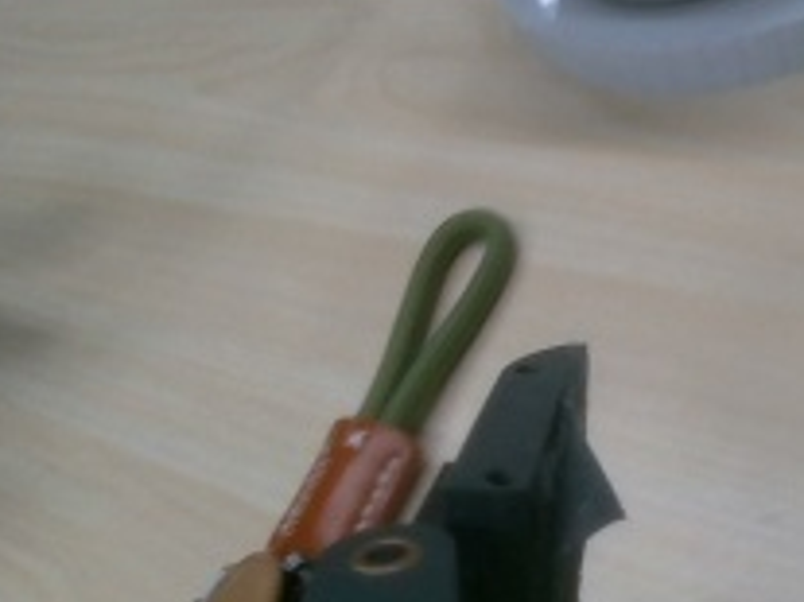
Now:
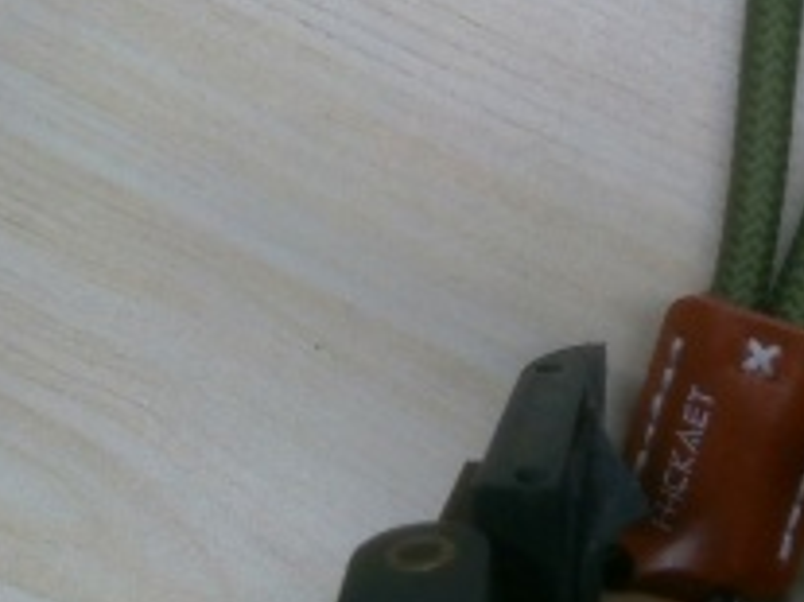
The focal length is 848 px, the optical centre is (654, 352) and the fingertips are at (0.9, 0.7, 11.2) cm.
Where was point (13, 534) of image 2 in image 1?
out of view
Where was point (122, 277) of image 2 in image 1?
[76, 478]
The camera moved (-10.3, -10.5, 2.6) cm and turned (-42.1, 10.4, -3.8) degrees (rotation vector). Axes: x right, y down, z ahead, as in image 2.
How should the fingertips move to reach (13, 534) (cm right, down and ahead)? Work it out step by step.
Match in image 1: out of view, so can't triangulate
Estimated depth ≈ 12.8 cm
Right of the camera = (x - centre x) · depth / focal length = (13 - 654) · 12.8 / 848 = -9.7 cm
Down from the camera = (y - centre y) · depth / focal length = (534 - 352) · 12.8 / 848 = 2.7 cm
Offset = (right, down, depth) - fingertips = (-9.7, 2.7, 12.8) - (0.9, 0.7, 11.2) = (-10.6, 2.0, 1.6) cm
Between the fingers? no
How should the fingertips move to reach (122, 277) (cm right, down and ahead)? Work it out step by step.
Match in image 1: (76, 478)
Lens distortion: small
With the camera's turn undone = (76, 478) rotated by (42.1, -10.4, 3.8) degrees = (-354, -328)
Disparity in y = -328 - 277 = -605 px
Pixels from centre = -328 - 352 = -680 px
Depth = (focal length · move down - pixels from centre · move ahead) / disparity = (848 · (-10.5) - (-680) · 2.6) / (-605) = (-8904 - (-1768)) / (-605) = -7136 / (-605) = 11.8 cm
Right of the camera = (x - centre x) · depth / focal length = (122 - 654) · 11.8 / 848 = -7.4 cm
Down from the camera = (y - centre y) · depth / focal length = (277 - 352) · 11.8 / 848 = -1.0 cm
Offset = (right, down, depth) - fingertips = (-7.4, -1.0, 11.8) - (0.9, 0.7, 11.2) = (-8.3, -1.7, 0.6) cm
Between the fingers? no
